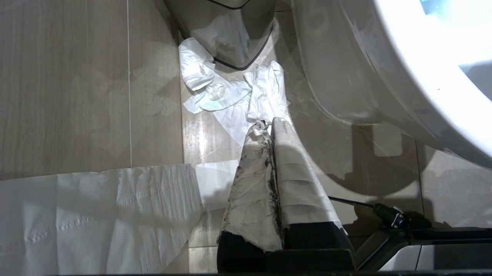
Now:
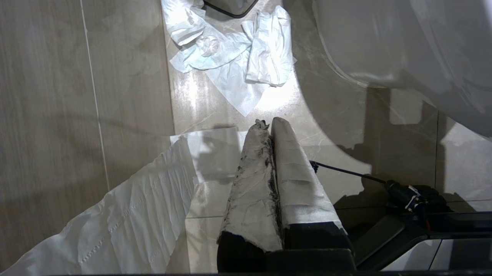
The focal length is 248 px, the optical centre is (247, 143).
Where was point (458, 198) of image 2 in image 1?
[447, 226]
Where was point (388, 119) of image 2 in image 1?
[372, 152]
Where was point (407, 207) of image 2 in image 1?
[393, 225]
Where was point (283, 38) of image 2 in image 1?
[278, 85]
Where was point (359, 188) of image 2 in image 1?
[353, 217]
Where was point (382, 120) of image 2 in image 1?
[367, 153]
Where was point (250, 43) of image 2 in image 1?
[250, 89]
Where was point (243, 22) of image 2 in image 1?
[245, 73]
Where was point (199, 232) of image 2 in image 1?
[201, 262]
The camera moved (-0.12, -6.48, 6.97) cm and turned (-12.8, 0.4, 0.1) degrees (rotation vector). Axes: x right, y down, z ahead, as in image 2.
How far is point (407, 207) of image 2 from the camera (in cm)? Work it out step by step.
Match in image 1: (393, 225)
Lens distortion: small
With the camera's turn undone = (393, 225) rotated by (12.8, -0.4, -0.1) degrees = (384, 166)
Disparity in y = 166 - 207 = -41 px
Pixels from centre = 166 - 143 = 23 px
Depth = (focal length * move down - pixels from centre * move ahead) / disparity = (248 * (-6.48) - 23 * 6.97) / (-41) = (-1607.04 - 160.31) / (-41) = -1767.35 / (-41) = 43.1 cm
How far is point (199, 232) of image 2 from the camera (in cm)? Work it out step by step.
Match in image 1: (201, 262)
Lens distortion: small
With the camera's turn undone = (201, 262) rotated by (12.8, -0.4, -0.1) degrees = (203, 200)
Disparity in y = 200 - 232 = -32 px
Pixels from centre = 200 - 143 = 57 px
Depth = (focal length * move down - pixels from centre * move ahead) / disparity = (248 * (-6.48) - 57 * 6.97) / (-32) = (-1607.04 - 397.29) / (-32) = -2004.33 / (-32) = 62.6 cm
